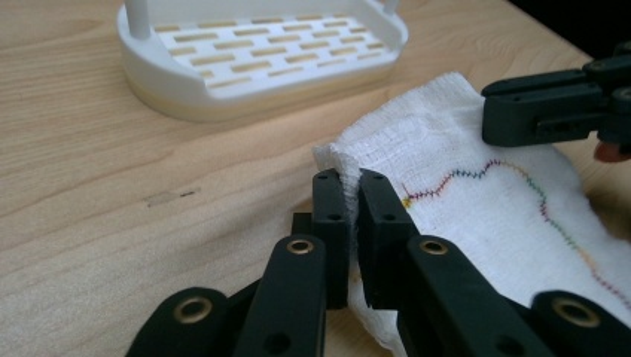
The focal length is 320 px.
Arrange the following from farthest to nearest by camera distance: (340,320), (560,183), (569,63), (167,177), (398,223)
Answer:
(569,63), (560,183), (167,177), (340,320), (398,223)

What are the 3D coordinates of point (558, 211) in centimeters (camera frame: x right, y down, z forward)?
(12.3, 1.7, 16.2)

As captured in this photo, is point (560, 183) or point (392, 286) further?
point (560, 183)

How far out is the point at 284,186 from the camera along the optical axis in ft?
0.453

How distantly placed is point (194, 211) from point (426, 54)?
0.703ft

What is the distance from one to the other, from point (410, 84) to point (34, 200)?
8.04 inches

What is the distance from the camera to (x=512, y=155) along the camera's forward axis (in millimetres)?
159

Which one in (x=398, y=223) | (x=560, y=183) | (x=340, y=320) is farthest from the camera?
(x=560, y=183)

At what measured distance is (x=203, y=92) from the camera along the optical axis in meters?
0.132

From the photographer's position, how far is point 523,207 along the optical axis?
0.154m

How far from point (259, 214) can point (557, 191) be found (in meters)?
0.152

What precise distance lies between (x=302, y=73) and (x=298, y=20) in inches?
2.23

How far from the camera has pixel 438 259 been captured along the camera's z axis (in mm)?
62

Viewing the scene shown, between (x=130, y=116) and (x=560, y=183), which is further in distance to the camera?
(x=560, y=183)

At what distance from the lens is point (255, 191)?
0.434 feet

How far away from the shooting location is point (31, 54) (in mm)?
140

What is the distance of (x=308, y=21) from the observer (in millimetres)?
202

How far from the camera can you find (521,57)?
1.000ft

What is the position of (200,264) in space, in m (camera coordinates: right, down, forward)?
(-0.039, 0.029, 0.109)

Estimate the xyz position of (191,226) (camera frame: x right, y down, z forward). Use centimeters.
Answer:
(-4.5, 1.7, 11.6)

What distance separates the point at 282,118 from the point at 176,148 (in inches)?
2.07

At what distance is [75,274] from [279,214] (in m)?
0.068

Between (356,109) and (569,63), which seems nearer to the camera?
(356,109)
